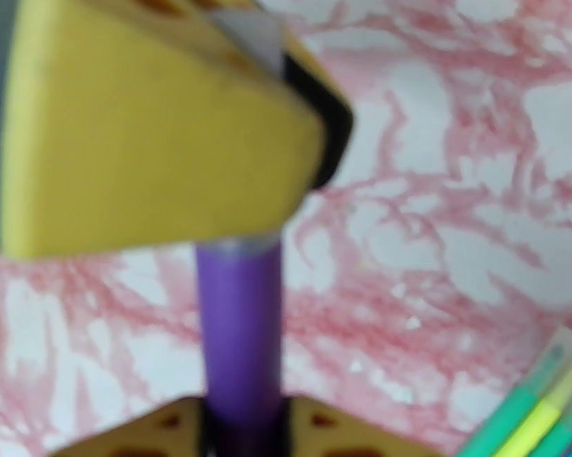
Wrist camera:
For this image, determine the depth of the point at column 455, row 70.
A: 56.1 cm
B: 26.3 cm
B
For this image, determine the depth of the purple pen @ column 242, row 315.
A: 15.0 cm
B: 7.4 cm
B
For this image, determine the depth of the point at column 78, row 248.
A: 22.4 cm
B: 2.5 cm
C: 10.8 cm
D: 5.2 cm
D
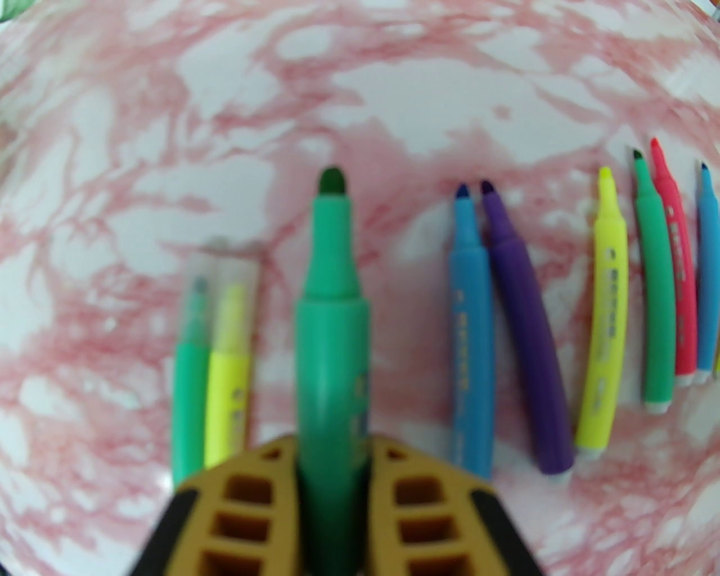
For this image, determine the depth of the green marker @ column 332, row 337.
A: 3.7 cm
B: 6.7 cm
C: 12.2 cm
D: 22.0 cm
B
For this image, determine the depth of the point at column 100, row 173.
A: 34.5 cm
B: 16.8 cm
B
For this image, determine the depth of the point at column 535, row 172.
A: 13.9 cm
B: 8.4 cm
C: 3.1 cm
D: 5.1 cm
A
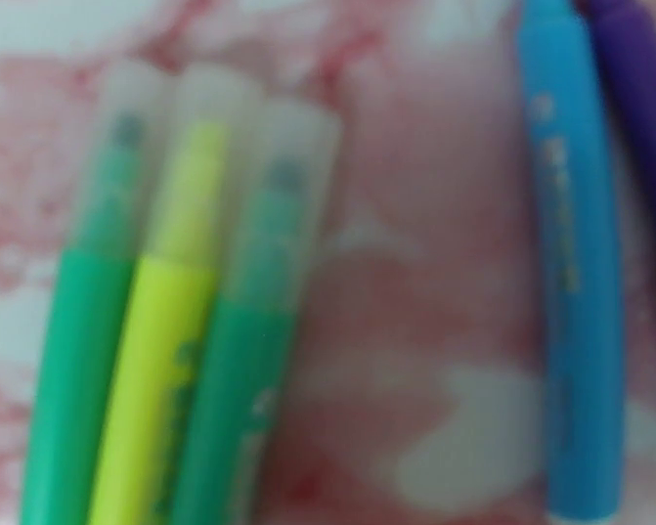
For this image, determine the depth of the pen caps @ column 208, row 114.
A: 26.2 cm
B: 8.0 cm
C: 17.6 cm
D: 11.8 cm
D
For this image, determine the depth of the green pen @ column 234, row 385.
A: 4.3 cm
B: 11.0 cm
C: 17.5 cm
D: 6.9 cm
B
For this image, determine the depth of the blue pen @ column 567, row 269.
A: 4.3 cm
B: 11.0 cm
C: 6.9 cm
B
